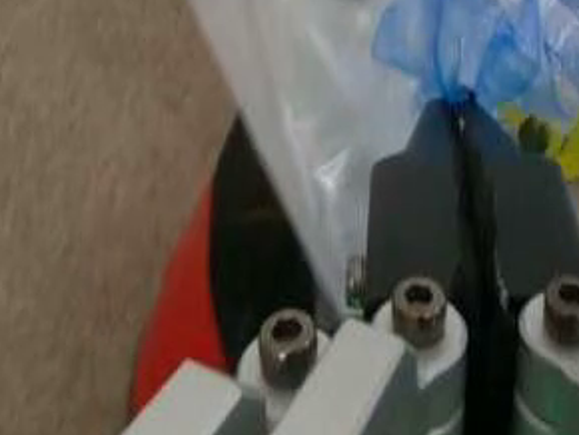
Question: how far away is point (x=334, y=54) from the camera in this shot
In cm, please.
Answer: 15.3 centimetres

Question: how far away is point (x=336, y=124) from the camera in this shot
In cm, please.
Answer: 15.3 centimetres

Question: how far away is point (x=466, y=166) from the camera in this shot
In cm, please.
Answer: 11.9 centimetres

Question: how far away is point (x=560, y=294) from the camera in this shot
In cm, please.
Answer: 8.6 centimetres

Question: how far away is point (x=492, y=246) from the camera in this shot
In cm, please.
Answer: 9.8 centimetres

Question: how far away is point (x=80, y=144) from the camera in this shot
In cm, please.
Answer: 42.1 centimetres

